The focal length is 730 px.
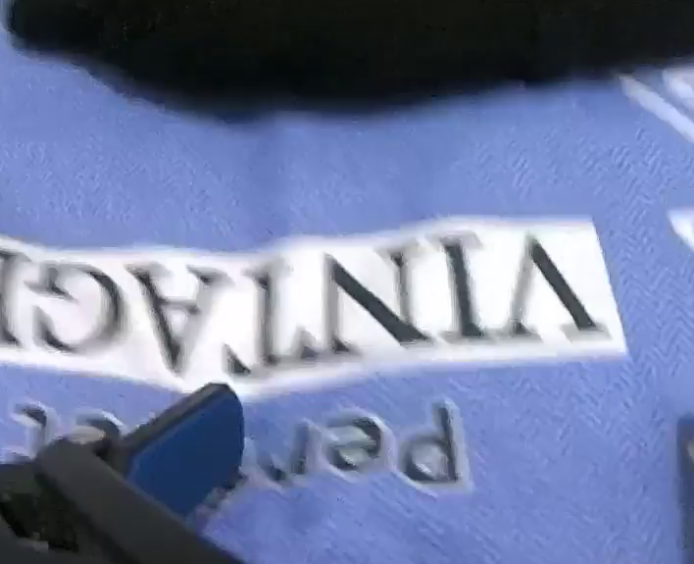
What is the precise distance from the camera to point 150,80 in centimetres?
20.1

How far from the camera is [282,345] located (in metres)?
0.163

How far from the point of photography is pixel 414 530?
141mm

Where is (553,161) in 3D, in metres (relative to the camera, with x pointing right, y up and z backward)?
(0.052, 0.030, -0.180)

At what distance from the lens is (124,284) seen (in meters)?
0.174

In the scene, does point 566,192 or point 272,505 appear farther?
point 566,192

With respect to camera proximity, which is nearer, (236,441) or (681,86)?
(236,441)

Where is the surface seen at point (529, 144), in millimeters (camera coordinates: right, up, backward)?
(47, 35, -183)

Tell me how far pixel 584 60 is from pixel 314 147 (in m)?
0.080

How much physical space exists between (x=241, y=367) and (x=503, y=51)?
0.110m

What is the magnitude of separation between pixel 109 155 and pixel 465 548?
13.5cm

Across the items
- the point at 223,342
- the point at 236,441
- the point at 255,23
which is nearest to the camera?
the point at 236,441

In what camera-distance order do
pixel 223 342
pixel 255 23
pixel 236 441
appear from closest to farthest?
pixel 236 441 < pixel 223 342 < pixel 255 23

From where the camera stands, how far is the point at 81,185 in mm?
189

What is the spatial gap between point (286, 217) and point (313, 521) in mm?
73

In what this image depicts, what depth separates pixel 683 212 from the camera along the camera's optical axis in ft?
0.554

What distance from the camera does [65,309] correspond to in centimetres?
17.1

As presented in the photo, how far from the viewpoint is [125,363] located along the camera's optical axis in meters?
0.164

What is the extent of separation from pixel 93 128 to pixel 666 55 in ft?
0.551

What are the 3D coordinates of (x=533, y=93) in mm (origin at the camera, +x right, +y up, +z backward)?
(50, 51, -192)

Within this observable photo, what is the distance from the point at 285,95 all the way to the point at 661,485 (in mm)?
137

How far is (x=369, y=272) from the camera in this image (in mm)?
169
